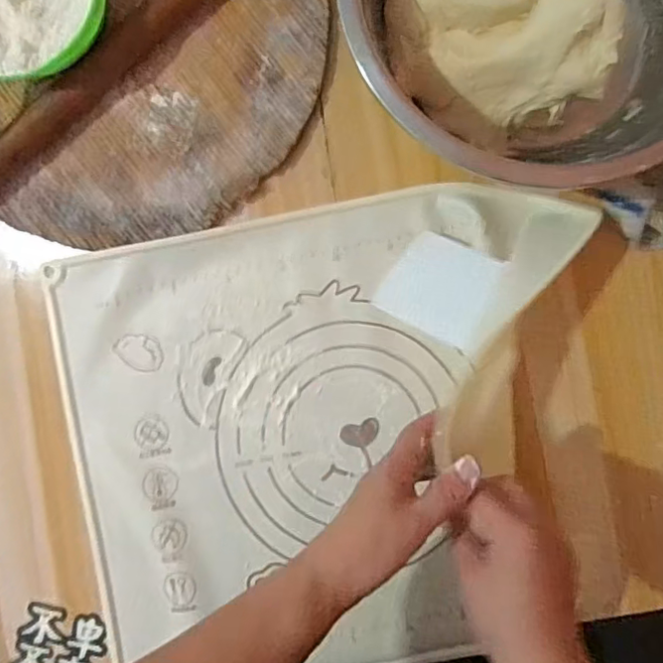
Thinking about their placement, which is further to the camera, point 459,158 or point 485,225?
point 485,225

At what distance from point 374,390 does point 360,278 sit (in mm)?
98

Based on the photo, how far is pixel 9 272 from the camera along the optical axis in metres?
0.548

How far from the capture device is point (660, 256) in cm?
46.1

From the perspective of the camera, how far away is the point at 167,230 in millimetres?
516

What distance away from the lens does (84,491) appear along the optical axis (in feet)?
1.857

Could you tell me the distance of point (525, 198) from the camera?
453mm

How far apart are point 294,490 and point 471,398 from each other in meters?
0.196

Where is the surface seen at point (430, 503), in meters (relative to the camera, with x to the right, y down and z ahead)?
(0.064, 0.105, 0.376)

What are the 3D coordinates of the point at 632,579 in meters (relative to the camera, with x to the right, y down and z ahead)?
(0.261, 0.211, 0.501)

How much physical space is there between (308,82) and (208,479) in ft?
1.165

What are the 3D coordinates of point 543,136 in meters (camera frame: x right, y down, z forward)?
(0.185, -0.170, 0.462)

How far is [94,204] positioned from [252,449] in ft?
0.829

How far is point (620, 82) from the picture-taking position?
0.456m

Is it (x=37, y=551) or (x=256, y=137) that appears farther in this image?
(x=37, y=551)

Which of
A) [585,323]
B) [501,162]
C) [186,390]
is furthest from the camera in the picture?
[186,390]

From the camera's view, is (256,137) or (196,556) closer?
(256,137)

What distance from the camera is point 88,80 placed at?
0.499 m

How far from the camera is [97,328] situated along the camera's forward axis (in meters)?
0.543

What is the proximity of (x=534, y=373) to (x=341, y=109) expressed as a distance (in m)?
0.286

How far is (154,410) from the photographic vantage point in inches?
21.48

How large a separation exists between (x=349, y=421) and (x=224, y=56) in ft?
1.100

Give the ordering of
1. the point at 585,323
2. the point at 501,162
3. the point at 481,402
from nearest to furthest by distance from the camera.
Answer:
1. the point at 501,162
2. the point at 481,402
3. the point at 585,323
